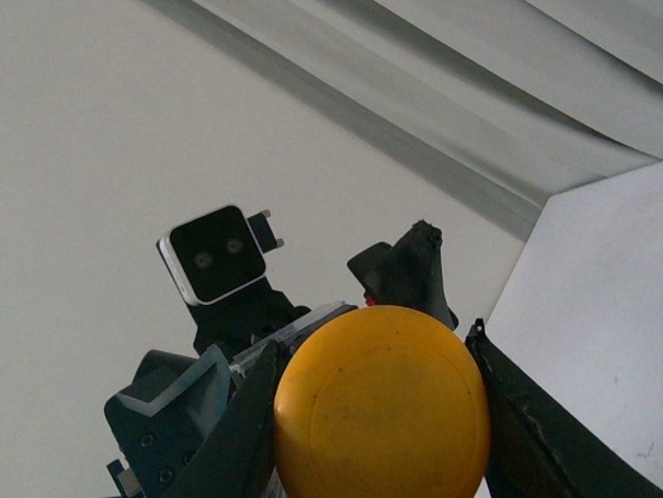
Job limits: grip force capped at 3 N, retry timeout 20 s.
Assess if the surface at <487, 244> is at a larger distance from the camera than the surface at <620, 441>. yep
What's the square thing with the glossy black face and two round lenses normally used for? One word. Imaging
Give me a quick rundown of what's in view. A round orange-yellow object fills the bottom center, with dark gripper parts on either side of it. Behind it are more dark mechanical parts and a square device with a glossy black face. The background is a plain pale surface, with pale folds that look like fabric at the top right and a flat white panel on the right.
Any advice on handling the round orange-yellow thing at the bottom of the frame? Grip it evenly from both sides and don't squeeze harder than needed, since its smooth round shape could slip.
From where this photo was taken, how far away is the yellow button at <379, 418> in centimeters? 7.8
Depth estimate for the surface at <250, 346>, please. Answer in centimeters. 21.9
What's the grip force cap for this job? 3 N
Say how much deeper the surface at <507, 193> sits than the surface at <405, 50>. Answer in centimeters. 24.5
